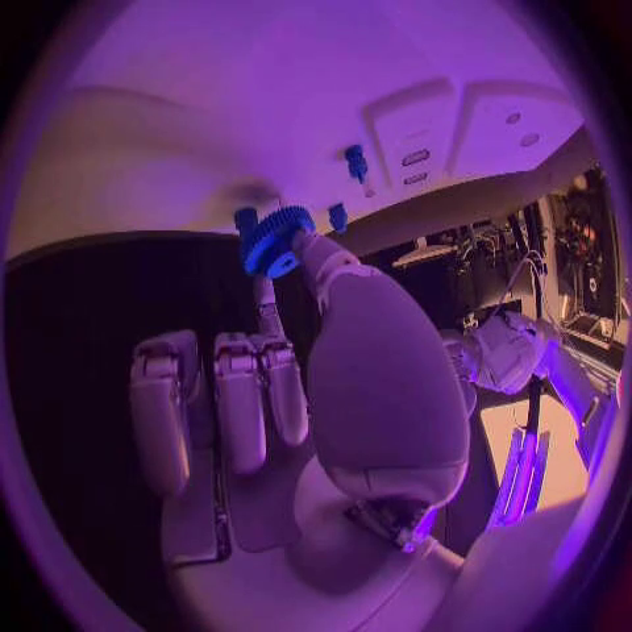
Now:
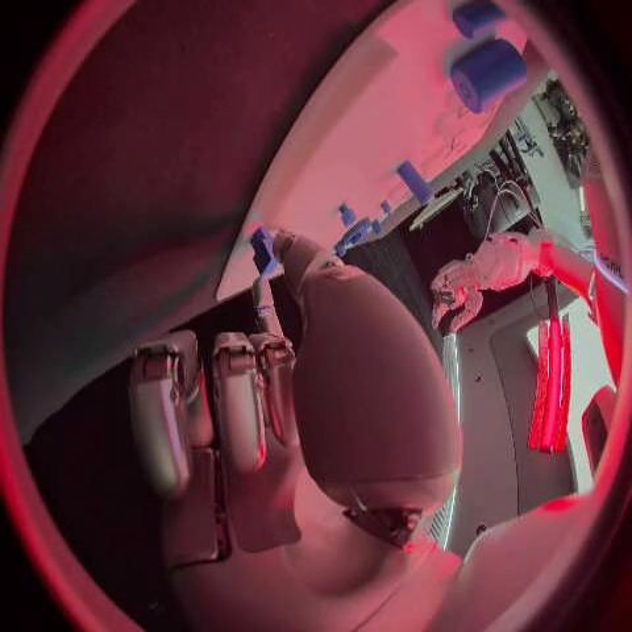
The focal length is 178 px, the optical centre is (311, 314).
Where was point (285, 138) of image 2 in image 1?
out of view
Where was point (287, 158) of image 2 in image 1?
out of view
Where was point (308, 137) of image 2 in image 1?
out of view
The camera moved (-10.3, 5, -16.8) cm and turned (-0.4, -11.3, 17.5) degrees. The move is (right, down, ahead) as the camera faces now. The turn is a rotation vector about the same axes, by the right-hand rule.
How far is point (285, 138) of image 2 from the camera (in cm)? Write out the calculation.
Same point in image 1: out of view, so can't triangulate
Estimated depth ≈ 8.0 cm
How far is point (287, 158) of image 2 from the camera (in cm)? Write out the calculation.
Same point in image 1: out of view, so can't triangulate
Estimated depth ≈ 8.3 cm
